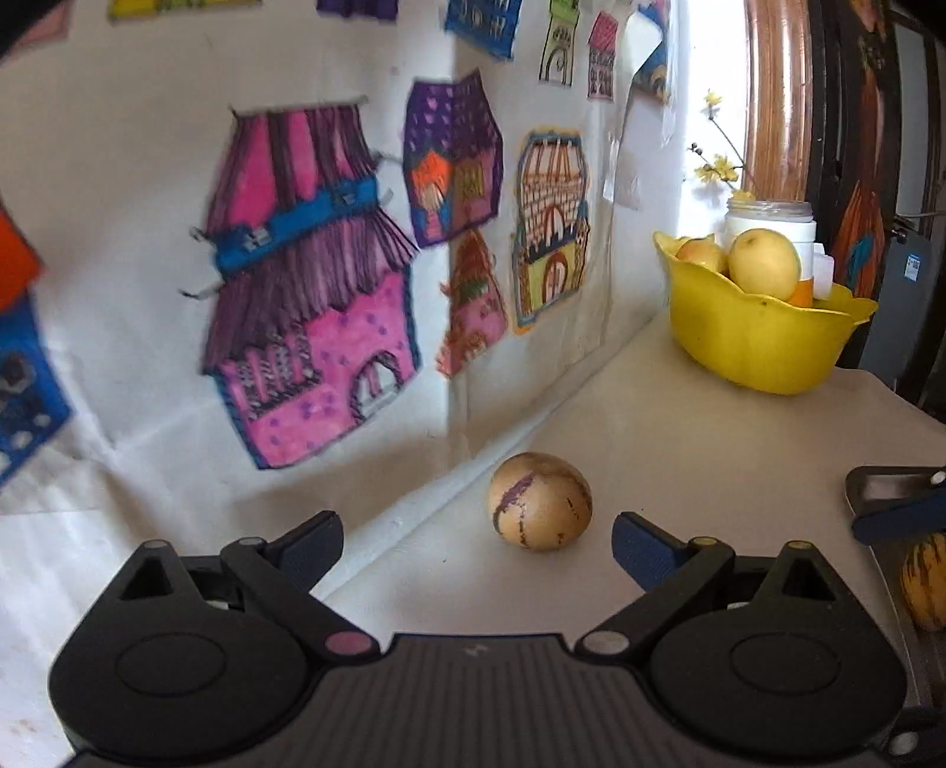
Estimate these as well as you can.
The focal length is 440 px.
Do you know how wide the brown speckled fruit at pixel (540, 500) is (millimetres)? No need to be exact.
48 millimetres
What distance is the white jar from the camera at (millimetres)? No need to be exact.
251 millimetres
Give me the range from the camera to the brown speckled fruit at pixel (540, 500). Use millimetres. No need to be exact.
188 millimetres
